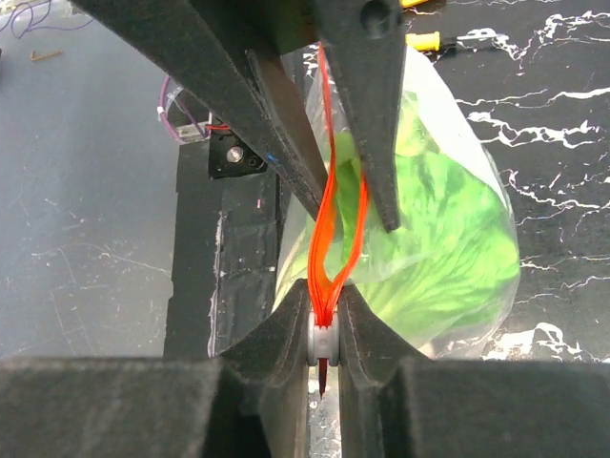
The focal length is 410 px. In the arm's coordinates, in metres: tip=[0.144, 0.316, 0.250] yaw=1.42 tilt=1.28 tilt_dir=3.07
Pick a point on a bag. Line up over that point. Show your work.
Bag: at (437, 272)
Going straight down, the gripper lands at: (324, 286)
Gap right in the image ≈ 0.041 m
Gap up in the image ≈ 0.013 m
Image right, in the arm's axes = (cos(yaw), sin(yaw)) = (cos(1.42), sin(1.42)) = (0.150, 0.989)
Image up, in the arm's axes = (-sin(yaw), cos(yaw)) = (-0.989, 0.150)
Move = gap right * image right + gap up * image up = 0.041 * (0.150, 0.989) + 0.013 * (-0.989, 0.150) = (-0.007, 0.042) m
New position = tip + move = (0.144, 0.316) + (-0.007, 0.042) = (0.137, 0.358) m
Length of the move = sqrt((-0.007)^2 + 0.042^2) = 0.043 m
Lined up to begin with (within 0.02 m)? 0.043 >= 0.02, so no
